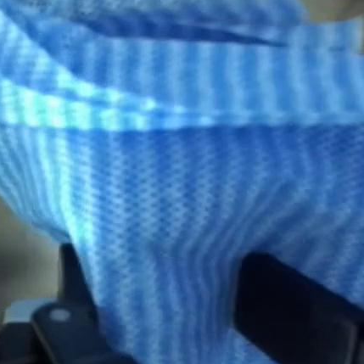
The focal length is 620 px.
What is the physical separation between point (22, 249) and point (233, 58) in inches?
4.10

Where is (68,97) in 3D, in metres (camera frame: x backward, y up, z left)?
(-0.131, 0.018, 0.024)

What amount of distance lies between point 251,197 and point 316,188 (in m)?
0.016

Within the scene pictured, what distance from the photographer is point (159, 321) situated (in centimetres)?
14.4

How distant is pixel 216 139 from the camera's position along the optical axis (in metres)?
0.140

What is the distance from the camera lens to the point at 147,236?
140 mm

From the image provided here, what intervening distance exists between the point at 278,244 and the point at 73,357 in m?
0.069

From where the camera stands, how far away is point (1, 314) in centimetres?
21.5

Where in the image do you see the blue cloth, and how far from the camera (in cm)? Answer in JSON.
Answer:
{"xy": [229, 184], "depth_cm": 14.2}

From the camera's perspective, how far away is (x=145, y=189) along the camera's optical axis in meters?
0.137

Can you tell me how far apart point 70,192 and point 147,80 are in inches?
1.15

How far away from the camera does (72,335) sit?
4.49 inches

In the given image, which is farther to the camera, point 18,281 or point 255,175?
point 18,281

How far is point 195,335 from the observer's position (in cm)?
15.1

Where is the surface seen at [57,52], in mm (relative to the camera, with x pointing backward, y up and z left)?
(-136, 29, 27)

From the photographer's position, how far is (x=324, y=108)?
13.5 cm

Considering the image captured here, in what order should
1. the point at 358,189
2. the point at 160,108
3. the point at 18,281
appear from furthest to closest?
the point at 18,281, the point at 358,189, the point at 160,108

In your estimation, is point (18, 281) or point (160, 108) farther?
point (18, 281)
